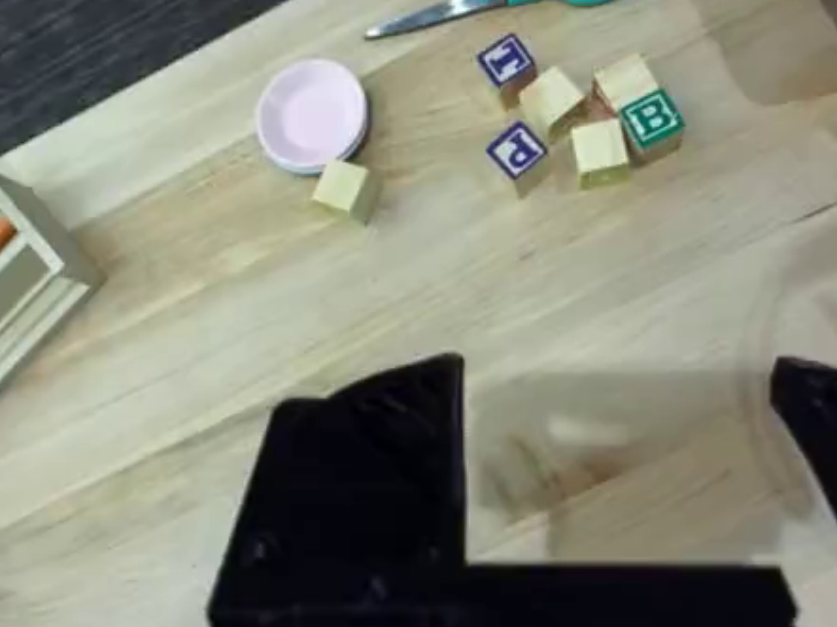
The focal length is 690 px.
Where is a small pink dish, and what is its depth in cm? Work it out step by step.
Position in the image: (312, 108)
Endpoints: (263, 145), (359, 85)
Apparent size = sqrt((359 - 263)^2 + (145 - 85)^2) = 113 px
Physical size: about 7.9 cm
Depth = focal length * physical size / apparent size = 690 * 7.9 / 113 = 48.2 cm
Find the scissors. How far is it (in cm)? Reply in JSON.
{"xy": [473, 2], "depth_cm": 47.9}
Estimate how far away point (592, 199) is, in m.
0.443
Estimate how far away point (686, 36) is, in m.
0.453
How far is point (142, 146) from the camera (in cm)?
51.8
